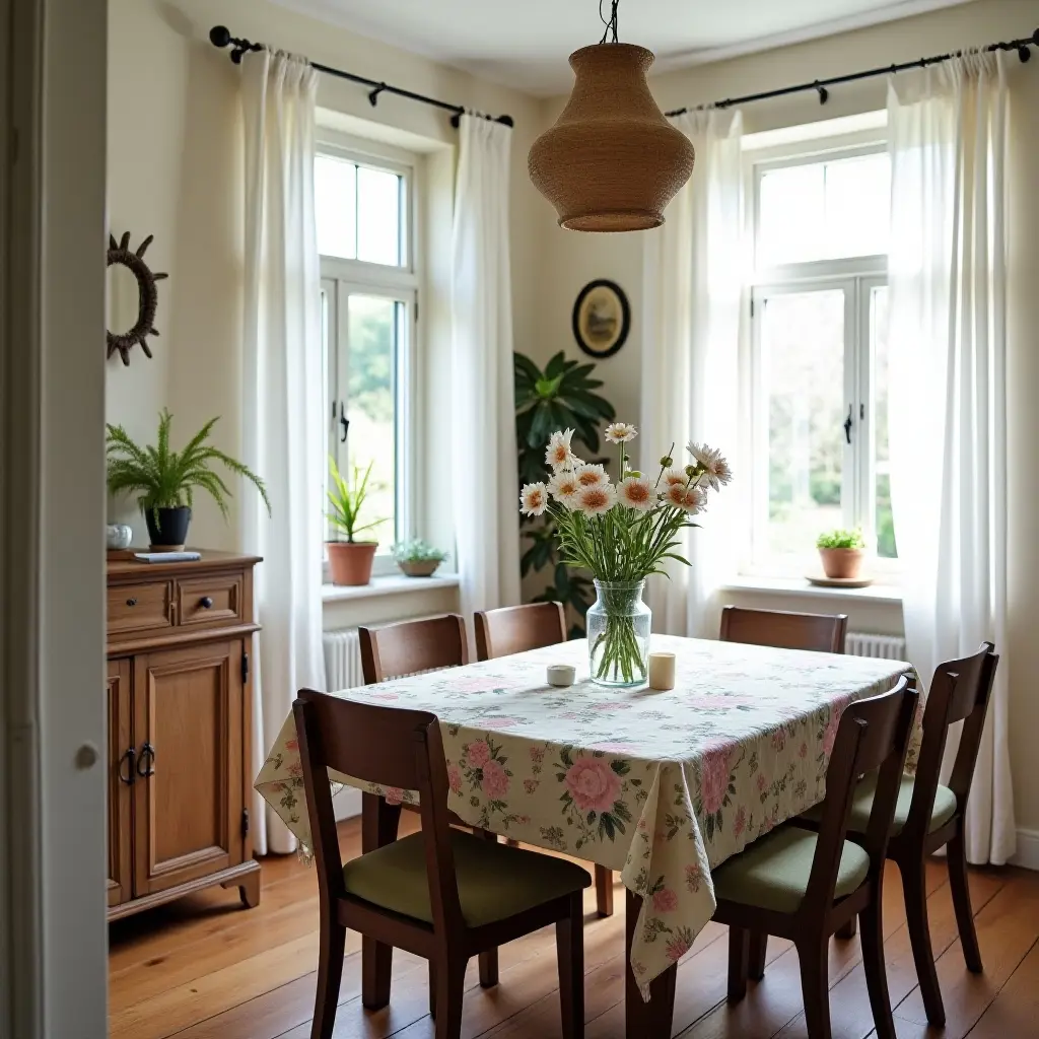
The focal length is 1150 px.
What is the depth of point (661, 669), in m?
2.75
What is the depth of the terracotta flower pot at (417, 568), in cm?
459.4
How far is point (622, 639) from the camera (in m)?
2.78
